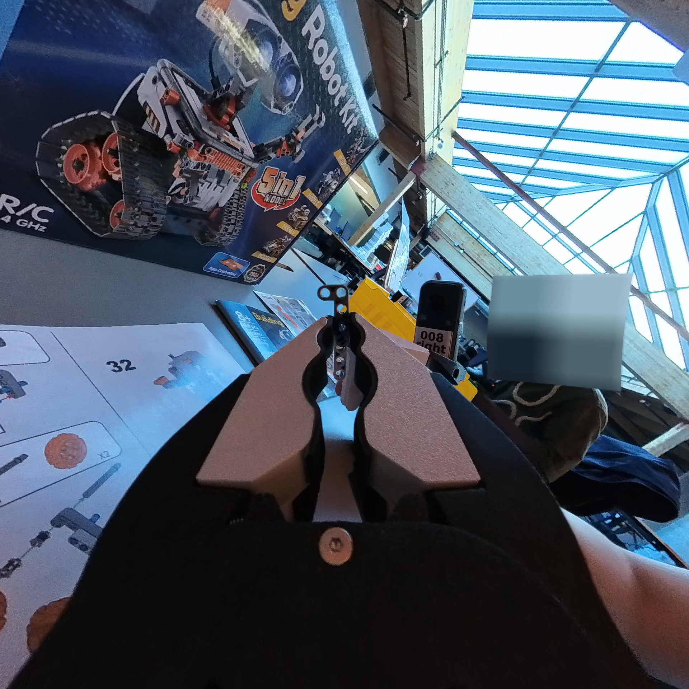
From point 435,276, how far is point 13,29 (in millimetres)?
4027

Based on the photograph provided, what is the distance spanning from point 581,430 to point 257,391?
1.144 m

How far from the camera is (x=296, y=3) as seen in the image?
169mm

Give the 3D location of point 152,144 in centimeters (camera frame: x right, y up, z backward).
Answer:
(-11.5, 12.0, -17.3)

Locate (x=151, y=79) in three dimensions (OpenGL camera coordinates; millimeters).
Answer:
(-100, 138, -150)

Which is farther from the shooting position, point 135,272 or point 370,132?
point 370,132

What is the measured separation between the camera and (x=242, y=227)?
27.5cm

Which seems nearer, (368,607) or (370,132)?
(368,607)

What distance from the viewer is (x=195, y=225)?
23.8cm

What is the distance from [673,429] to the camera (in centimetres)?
489.6

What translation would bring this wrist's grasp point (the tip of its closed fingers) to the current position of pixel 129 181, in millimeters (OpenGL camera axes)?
(-133, 87, -27)

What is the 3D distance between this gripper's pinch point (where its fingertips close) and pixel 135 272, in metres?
0.172

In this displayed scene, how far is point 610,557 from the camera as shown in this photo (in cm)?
25.6

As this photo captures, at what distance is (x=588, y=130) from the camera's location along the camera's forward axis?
4.510m

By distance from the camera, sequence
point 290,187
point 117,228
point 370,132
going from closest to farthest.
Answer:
point 117,228, point 290,187, point 370,132

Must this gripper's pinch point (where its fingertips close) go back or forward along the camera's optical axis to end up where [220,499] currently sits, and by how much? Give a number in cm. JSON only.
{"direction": "back", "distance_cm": 9.1}

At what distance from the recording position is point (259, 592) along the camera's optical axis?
1.77 inches

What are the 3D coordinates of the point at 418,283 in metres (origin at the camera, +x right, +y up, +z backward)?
(0.980, 0.809, -3.843)

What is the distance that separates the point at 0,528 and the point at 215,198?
22.5 cm

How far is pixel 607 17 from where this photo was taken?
10.524 ft

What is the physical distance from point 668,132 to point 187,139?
634.7cm

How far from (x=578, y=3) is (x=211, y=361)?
18.345 ft

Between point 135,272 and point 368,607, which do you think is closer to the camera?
point 368,607

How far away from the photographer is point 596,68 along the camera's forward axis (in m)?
3.722

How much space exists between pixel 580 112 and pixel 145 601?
6.604 meters

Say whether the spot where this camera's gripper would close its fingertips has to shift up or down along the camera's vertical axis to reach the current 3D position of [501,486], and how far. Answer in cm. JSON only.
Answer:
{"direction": "down", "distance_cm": 4.5}

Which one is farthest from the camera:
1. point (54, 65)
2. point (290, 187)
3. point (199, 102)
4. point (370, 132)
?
point (370, 132)
